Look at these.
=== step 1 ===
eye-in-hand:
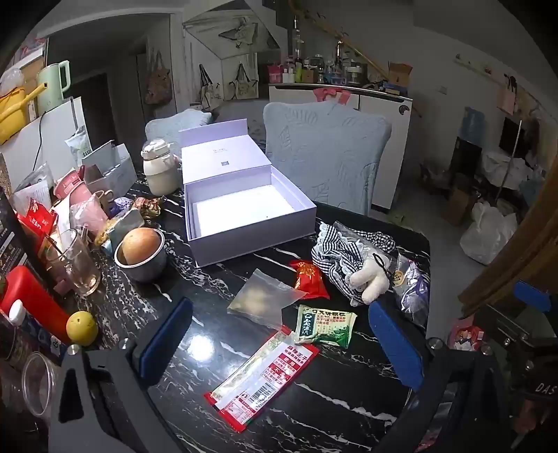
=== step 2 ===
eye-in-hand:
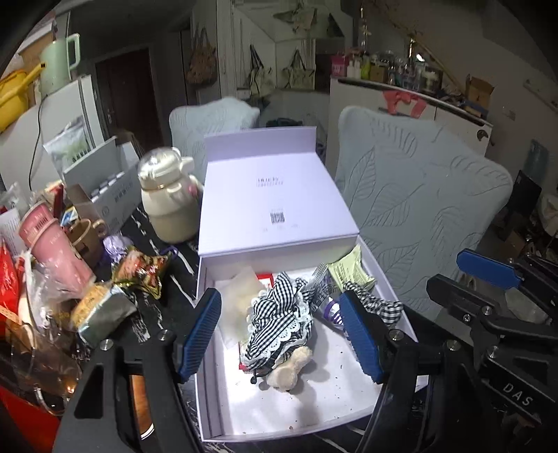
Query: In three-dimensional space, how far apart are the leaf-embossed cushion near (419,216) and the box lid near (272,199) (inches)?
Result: 13.1
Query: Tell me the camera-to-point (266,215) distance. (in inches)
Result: 12.0
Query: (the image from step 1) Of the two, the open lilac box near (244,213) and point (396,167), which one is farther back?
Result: point (396,167)
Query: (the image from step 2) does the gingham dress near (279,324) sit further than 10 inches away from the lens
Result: no
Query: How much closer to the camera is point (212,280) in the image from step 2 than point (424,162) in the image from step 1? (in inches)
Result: 70.2
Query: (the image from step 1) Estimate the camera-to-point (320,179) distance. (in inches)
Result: 27.0
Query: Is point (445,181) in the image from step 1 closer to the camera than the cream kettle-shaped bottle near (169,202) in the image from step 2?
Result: no
